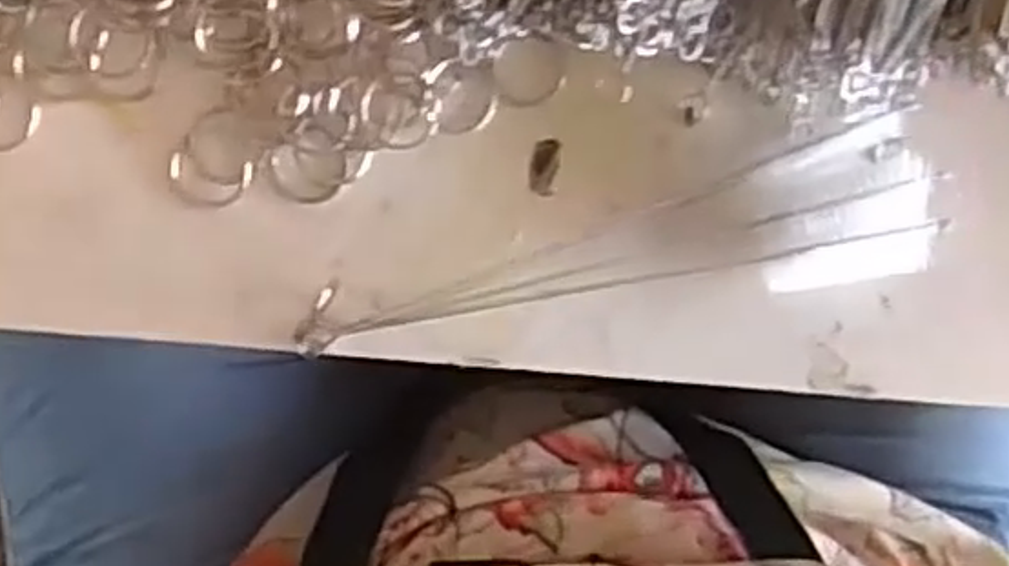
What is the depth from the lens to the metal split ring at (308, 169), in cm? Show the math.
Opposite edges: (268, 173), (346, 174)
Actual size across the line of sight ≈ 2.5 cm
Size in the image = √((346 - 268)² + (174 - 173)²) = 78 px
Focal length ≈ 1200 px
Depth = focal length × actual size / size in the image = 1200 × 2.5 / 78 = 38.5 cm
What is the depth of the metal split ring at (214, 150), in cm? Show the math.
Opposite edges: (217, 105), (217, 207)
Actual size across the line of sight ≈ 3.2 cm
Size in the image = 207 - 105 = 102 px
Depth = focal length × actual size / size in the image = 1200 × 3.2 / 102 = 37.6 cm
